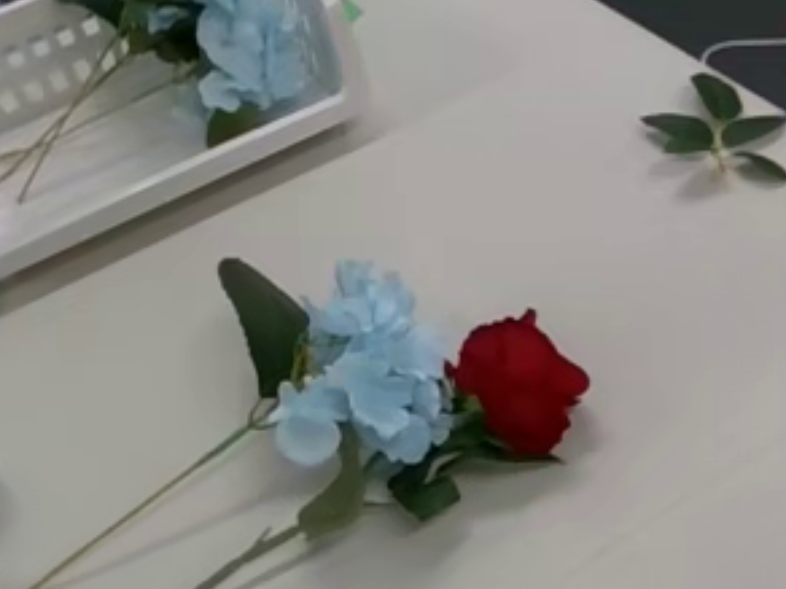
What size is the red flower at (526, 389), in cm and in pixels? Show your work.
Actual span ≈ 7.9 cm
Edges: (474, 329), (564, 433)
Span in the image = √((564 − 474)² + (433 − 329)²) = 138 px
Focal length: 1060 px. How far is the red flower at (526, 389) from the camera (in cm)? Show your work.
Depth = focal length × actual span / span in the image = 1060 × 7.9 / 138 = 60.7 cm
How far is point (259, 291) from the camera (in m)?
0.619
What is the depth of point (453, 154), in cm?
84.8
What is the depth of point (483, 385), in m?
0.595
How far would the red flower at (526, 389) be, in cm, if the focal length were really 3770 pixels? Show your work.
Depth = focal length × actual span / span in the image = 3770 × 7.9 / 138 = 215.8 cm
